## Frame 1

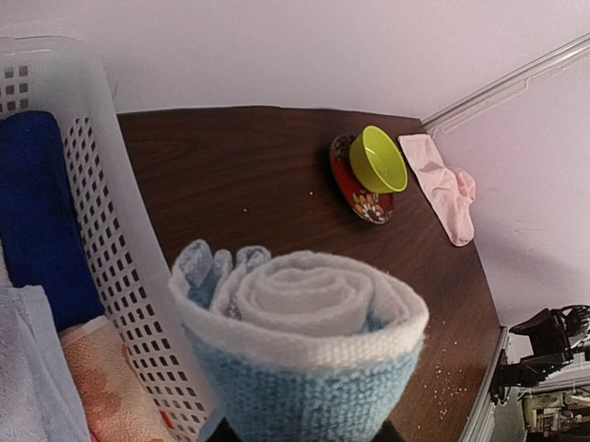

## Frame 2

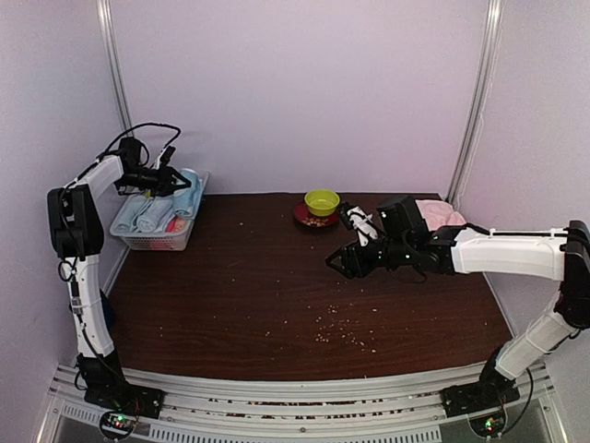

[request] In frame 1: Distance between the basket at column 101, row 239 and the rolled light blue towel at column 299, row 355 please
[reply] About 170mm
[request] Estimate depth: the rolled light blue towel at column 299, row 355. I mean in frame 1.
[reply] About 53mm
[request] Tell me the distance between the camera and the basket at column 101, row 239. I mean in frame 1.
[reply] About 167mm
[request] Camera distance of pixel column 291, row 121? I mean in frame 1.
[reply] About 432mm
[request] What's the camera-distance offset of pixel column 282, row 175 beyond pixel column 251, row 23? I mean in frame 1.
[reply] About 149mm
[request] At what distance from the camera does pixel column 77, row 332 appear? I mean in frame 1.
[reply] About 141mm
